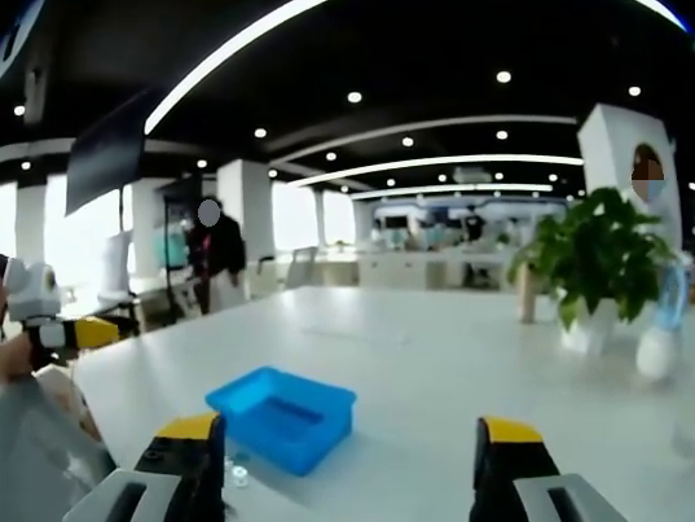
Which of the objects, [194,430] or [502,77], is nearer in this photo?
[194,430]

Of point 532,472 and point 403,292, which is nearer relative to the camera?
point 532,472

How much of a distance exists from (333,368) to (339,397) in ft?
0.59

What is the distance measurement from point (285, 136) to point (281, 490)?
4.24 meters

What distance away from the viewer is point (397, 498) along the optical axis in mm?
188

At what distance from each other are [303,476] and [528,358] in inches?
18.52

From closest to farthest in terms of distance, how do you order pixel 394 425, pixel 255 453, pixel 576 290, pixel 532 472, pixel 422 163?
pixel 532 472 < pixel 255 453 < pixel 394 425 < pixel 576 290 < pixel 422 163

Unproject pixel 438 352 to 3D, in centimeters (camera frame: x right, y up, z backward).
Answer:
(19.1, -19.1, -53.2)

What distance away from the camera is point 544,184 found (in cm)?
415.2

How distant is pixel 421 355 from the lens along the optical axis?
1.727 ft

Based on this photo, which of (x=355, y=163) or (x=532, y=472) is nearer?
(x=532, y=472)

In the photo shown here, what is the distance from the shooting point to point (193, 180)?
1.77 metres

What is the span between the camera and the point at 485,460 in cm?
8.6

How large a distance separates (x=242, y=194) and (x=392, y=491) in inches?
164.46

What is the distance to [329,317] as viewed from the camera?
2.764 ft

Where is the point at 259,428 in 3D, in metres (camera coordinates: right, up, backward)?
(-0.095, -0.176, -0.242)

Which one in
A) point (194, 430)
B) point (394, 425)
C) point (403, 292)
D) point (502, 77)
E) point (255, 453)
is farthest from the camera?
point (502, 77)

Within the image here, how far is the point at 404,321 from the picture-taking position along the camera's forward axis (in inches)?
29.80

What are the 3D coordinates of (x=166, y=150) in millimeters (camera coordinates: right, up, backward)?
(-2589, 1645, -3098)

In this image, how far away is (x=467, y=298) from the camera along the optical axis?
973mm

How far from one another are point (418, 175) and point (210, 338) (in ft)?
16.59

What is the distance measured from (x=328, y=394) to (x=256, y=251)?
402.9cm

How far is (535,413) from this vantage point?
0.27 meters
